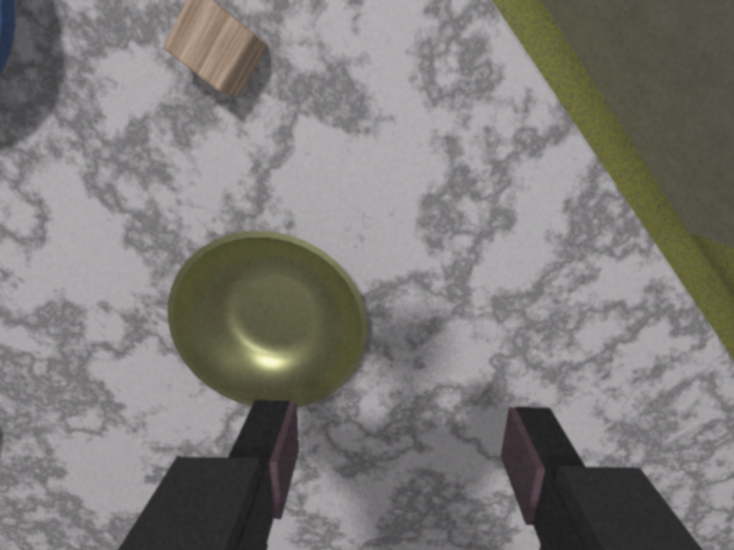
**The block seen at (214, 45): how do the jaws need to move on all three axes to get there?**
Left: 73 mm, then up: 132 mm, then forward: 66 mm

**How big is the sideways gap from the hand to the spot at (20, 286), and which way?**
Left: 206 mm

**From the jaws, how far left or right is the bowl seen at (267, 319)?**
Left: 71 mm

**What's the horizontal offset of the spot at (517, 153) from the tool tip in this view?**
Right: 60 mm

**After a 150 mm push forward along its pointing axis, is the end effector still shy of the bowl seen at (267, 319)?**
No

